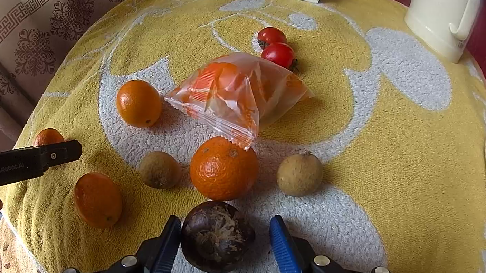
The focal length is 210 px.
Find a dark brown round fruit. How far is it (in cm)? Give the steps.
Location: (217, 236)
Edges: (184, 218), (243, 256)
Span in pixels = √((243 − 184)² + (256 − 218)²) = 70 px
True span ≈ 3.8 cm
Depth = focal length × true span / span in pixels = 210 × 3.8 / 70 = 11.4 cm
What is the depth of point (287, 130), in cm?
14.8
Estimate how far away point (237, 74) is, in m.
0.109
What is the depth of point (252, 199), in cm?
13.3
